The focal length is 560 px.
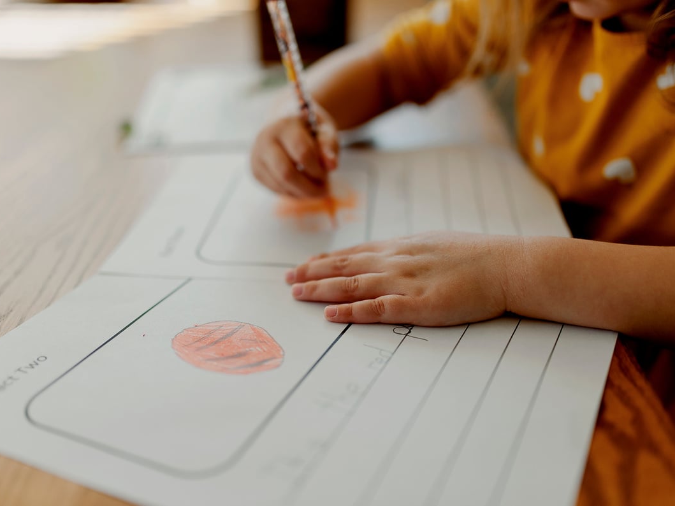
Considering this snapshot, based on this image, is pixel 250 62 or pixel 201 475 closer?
pixel 201 475

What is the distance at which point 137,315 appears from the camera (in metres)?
0.40

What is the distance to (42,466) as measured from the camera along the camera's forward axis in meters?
0.29

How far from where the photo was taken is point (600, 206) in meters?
0.58

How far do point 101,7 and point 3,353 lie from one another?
1.04 meters

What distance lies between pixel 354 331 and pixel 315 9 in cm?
72

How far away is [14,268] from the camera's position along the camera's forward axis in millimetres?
469

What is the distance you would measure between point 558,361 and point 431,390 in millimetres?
87

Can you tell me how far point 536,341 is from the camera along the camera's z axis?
1.19ft

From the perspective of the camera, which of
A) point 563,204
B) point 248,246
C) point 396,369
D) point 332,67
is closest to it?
point 396,369

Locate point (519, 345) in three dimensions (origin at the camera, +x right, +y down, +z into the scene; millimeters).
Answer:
(118, 60, 360)

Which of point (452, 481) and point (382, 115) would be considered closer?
point (452, 481)

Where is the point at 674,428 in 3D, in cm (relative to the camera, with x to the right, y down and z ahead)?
(20, 10, 33)

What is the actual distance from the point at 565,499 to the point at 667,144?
1.30 ft

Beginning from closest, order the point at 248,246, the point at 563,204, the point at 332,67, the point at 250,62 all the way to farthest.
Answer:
the point at 248,246, the point at 563,204, the point at 332,67, the point at 250,62

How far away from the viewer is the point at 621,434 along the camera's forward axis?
0.32m

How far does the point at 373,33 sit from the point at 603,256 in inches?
30.0

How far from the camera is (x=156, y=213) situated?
1.81 feet

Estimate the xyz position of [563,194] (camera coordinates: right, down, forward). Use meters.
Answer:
(0.24, -0.06, 0.59)

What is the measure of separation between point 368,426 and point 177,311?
0.17 meters

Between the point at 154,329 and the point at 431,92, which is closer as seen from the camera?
the point at 154,329

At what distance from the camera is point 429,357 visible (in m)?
0.35

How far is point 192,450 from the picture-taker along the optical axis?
0.29m
